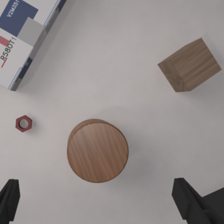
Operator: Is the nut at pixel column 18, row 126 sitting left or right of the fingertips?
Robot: left
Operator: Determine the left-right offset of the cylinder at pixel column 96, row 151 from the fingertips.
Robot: 0.4 cm to the right
